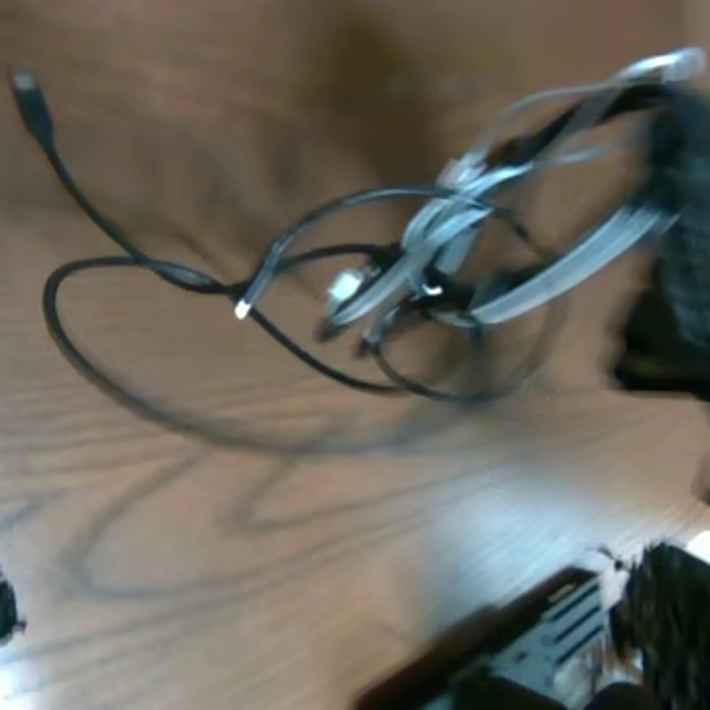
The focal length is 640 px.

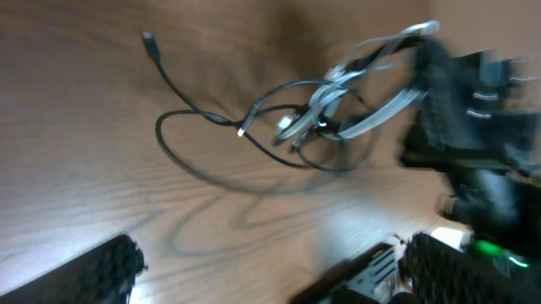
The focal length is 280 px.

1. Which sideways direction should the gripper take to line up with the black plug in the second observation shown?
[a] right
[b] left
[b]
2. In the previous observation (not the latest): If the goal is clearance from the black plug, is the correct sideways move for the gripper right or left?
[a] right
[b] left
[a]
